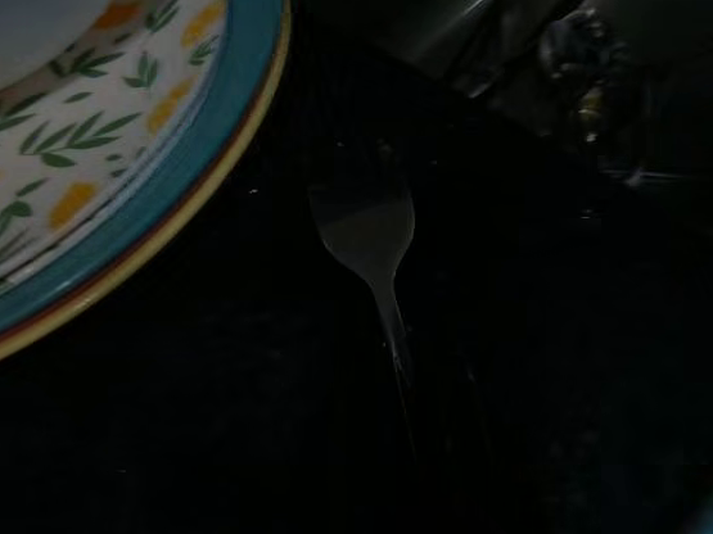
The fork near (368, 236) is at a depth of 11.8 cm.
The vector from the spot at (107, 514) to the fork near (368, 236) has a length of 8.3 cm.
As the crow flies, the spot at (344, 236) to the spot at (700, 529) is 9.1 cm.
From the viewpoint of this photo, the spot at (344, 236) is 11.8 cm away.
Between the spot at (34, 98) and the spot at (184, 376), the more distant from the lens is the spot at (34, 98).
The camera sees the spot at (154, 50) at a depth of 14.6 cm.
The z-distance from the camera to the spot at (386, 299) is 10.8 cm.
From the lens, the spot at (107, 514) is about 11.1 cm away.
